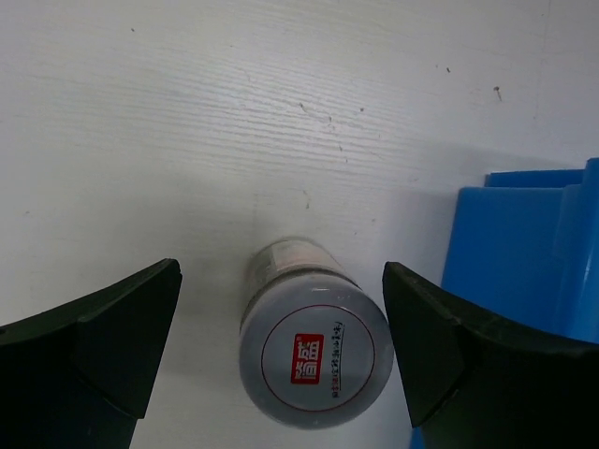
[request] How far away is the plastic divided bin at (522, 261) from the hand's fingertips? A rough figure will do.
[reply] 11 centimetres
